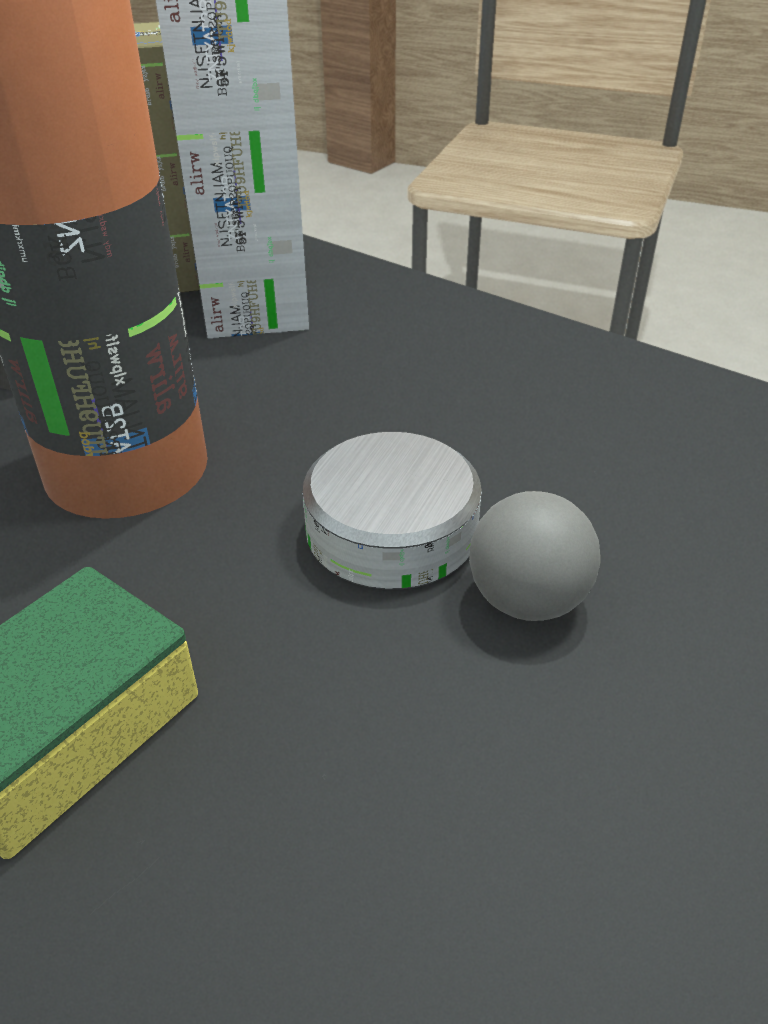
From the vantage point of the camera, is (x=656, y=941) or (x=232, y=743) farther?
(x=232, y=743)

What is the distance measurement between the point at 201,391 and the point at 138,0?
2.96m

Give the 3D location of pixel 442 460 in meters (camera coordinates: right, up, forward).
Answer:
(0.028, 0.025, 0.431)

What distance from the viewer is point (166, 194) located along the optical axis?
592mm

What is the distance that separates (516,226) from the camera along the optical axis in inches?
100.59

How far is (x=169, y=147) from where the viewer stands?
0.57 metres

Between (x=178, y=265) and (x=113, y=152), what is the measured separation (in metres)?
0.28

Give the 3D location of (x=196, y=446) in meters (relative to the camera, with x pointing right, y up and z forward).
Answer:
(-0.098, 0.034, 0.466)

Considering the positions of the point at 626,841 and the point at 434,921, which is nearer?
the point at 434,921

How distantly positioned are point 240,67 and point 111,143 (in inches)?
6.76

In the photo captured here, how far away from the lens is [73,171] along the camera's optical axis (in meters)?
0.34

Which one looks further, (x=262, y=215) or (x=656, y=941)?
(x=262, y=215)

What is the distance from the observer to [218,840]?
320mm

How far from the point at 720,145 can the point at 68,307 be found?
8.627ft

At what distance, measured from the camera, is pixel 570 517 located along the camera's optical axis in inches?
14.58

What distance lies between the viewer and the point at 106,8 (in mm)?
326

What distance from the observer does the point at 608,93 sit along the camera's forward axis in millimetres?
2580
